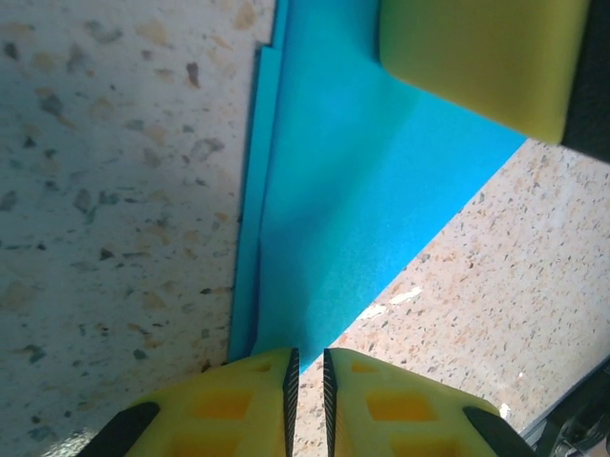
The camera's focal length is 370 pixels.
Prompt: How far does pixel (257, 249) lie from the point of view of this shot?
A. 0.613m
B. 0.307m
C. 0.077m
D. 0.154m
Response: C

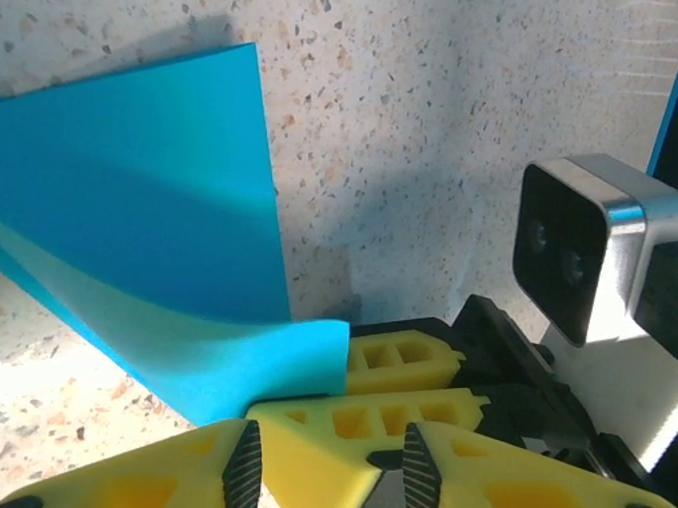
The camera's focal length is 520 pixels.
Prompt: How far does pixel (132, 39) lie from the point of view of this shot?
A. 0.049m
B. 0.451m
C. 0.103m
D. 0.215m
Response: C

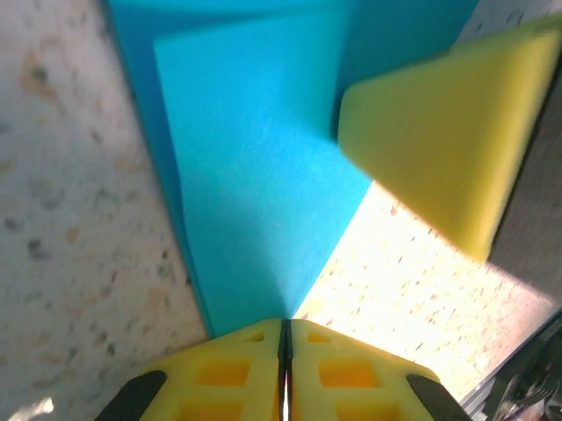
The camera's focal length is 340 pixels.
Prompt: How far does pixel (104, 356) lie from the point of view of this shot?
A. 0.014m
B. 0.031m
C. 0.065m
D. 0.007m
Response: C

